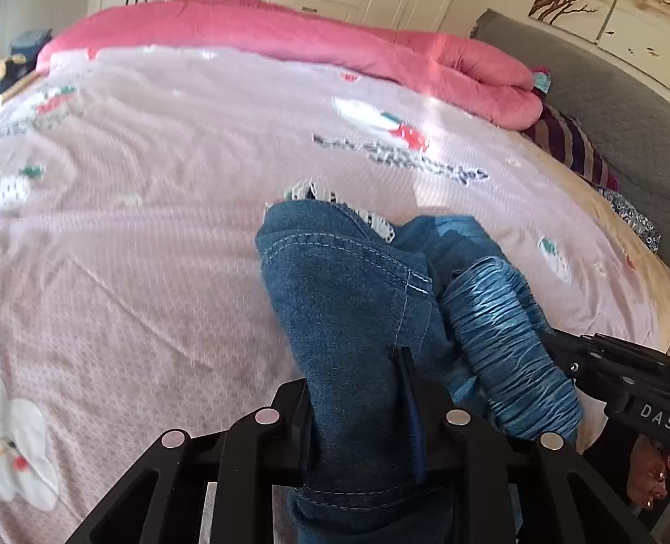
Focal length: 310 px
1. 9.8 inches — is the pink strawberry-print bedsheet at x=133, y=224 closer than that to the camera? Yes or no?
Yes.
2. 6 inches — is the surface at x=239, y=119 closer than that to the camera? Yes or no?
No.
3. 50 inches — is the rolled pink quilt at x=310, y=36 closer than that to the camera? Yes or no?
Yes.
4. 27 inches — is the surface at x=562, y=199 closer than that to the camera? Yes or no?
Yes.
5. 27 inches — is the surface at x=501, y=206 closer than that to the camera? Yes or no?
Yes.
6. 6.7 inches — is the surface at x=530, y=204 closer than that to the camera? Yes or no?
No.
